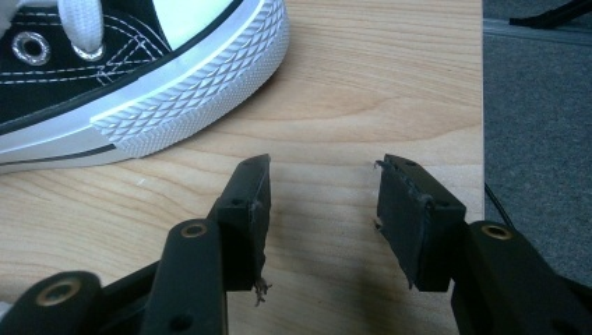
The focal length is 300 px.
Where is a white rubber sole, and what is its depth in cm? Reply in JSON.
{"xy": [155, 112], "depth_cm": 11.1}
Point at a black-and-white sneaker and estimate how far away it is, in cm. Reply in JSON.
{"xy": [126, 71], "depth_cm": 10.5}
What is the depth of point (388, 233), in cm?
9.7
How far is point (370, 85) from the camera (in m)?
0.143
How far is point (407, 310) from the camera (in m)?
0.095
